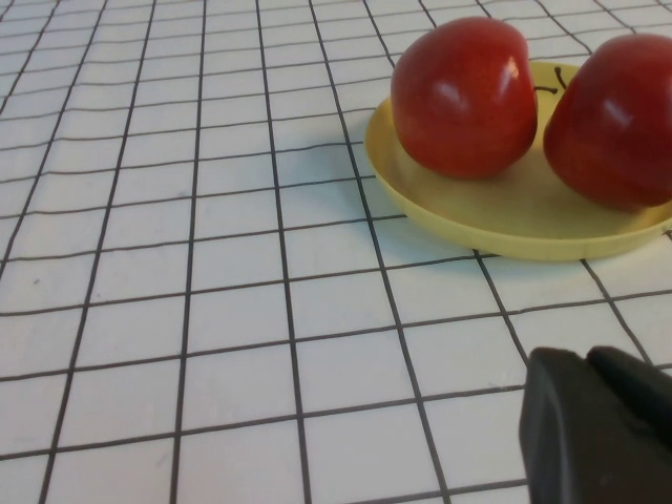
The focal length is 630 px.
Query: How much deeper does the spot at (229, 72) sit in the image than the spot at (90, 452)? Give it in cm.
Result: Approximately 23.6 cm.
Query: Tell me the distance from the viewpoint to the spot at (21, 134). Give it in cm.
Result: Approximately 43.4 cm.
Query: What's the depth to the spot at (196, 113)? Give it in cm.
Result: Approximately 43.9 cm.
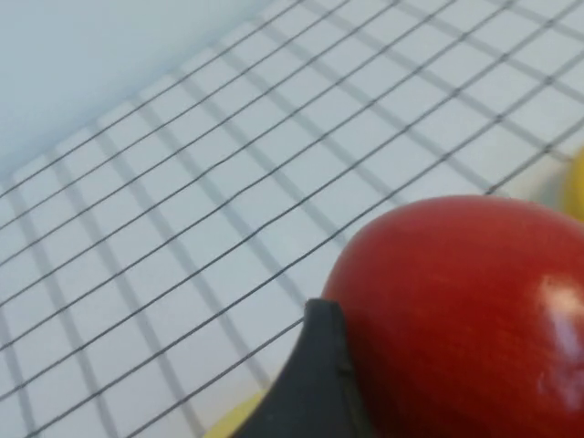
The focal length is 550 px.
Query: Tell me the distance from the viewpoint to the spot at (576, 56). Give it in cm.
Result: Approximately 38.0 cm.
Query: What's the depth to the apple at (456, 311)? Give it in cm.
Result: Approximately 9.0 cm.
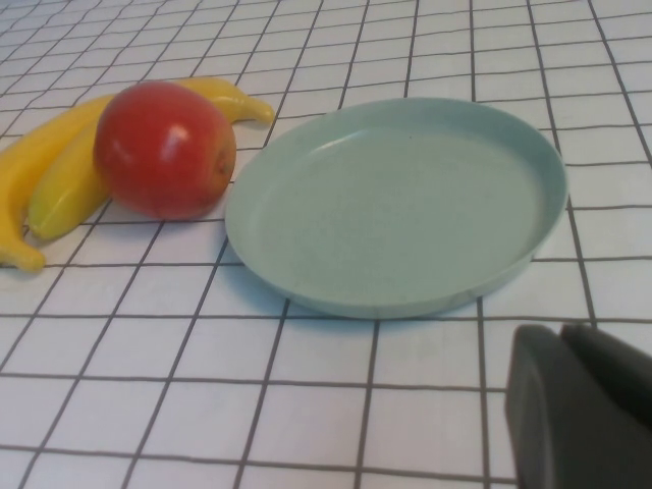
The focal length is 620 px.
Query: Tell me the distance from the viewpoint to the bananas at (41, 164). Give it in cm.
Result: Approximately 41.0 cm.
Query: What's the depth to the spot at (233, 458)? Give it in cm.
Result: Approximately 26.4 cm.
